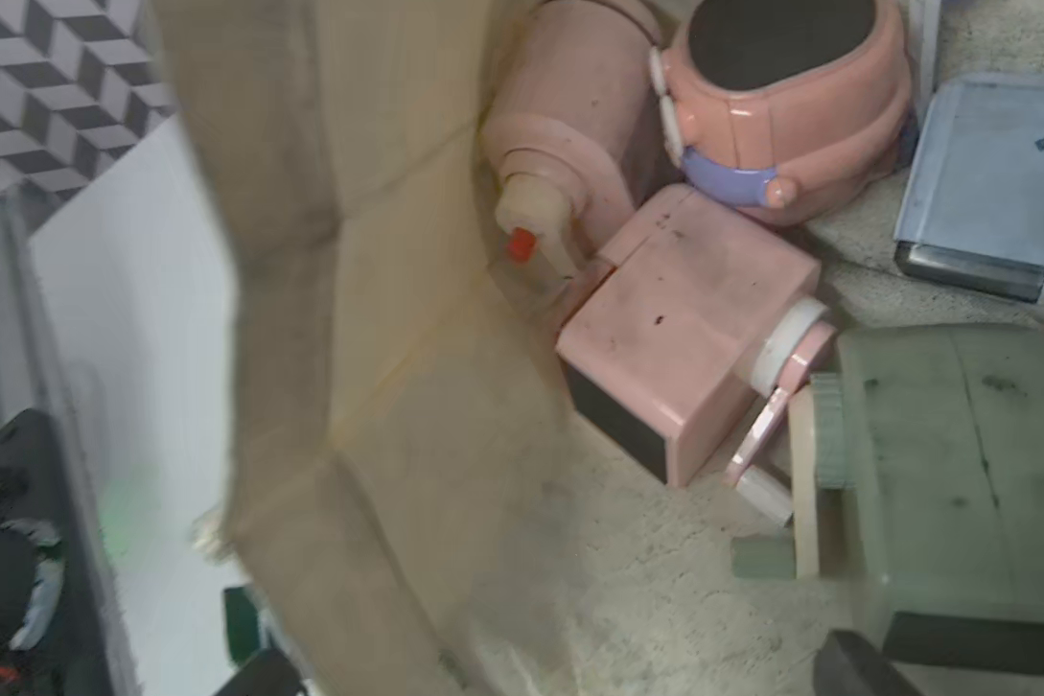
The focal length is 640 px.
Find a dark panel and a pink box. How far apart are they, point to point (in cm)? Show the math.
Dark panel: pixel (787, 26), depth ≈ 18.3 cm
Pink box: pixel (683, 311), depth ≈ 18.3 cm
Offset across the image ≈ 8.1 cm
Depth offset = 18.3 - 18.3 = 0.0 cm
Distance = sqrt(offset across the image^2 + depth offset^2) = sqrt(8.1^2 + 0.0^2) = 8.1 cm
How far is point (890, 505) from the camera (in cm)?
14.7
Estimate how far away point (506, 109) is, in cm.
20.4
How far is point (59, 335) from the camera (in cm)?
38.0
